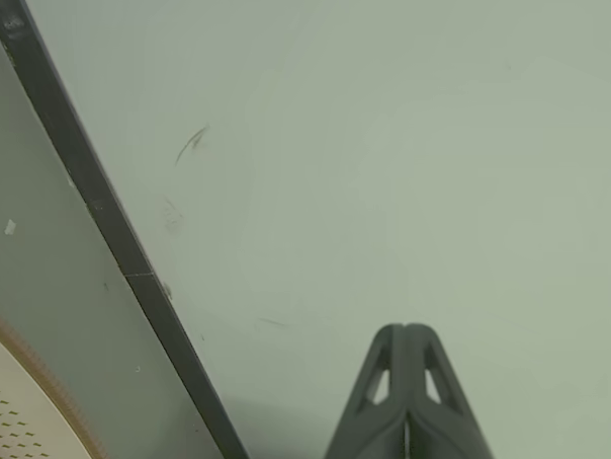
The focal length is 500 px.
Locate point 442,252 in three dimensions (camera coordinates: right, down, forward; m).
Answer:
(0.157, 0.025, 0.557)

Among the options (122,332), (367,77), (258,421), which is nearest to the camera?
(367,77)

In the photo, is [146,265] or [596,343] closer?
[596,343]

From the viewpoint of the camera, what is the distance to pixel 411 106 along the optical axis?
0.501 meters

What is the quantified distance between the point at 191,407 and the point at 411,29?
0.611 m

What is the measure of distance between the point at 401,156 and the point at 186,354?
439 millimetres

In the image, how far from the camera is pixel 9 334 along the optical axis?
381mm

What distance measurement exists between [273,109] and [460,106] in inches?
7.60

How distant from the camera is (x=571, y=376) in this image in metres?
0.567

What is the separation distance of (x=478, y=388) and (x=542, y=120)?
365 millimetres

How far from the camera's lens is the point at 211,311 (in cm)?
70.5

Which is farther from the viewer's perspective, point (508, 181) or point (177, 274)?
point (177, 274)

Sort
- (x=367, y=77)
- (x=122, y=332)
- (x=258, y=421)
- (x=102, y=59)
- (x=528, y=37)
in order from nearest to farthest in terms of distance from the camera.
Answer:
1. (x=528, y=37)
2. (x=367, y=77)
3. (x=102, y=59)
4. (x=122, y=332)
5. (x=258, y=421)

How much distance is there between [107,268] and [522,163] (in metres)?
0.516

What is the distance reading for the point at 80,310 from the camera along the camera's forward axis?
628 mm

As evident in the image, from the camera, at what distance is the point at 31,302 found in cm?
57.2

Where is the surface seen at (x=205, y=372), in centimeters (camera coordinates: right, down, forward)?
(-14.9, 21.7, 76.9)

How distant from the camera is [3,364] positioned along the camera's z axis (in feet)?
1.282

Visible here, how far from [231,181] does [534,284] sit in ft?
1.211

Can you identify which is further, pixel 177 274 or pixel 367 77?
pixel 177 274

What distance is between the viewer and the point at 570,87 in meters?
0.440

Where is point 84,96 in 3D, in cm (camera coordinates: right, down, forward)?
(-23.2, -13.9, 61.1)

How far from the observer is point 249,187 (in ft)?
1.967
